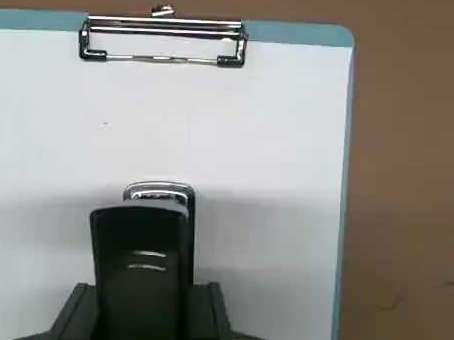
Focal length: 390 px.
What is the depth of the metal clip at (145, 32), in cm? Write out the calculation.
Actual size ≈ 9.5 cm
Edge pixels: (80, 30), (247, 37)
Size in pixels = √((247 - 80)² + (37 - 30)²) = 167 px
Distance from the camera = focal length × actual size / size in pixels = 390 × 9.5 / 167 = 22.2 cm
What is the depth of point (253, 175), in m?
0.22
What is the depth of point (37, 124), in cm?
22.6
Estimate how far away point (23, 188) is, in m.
0.23
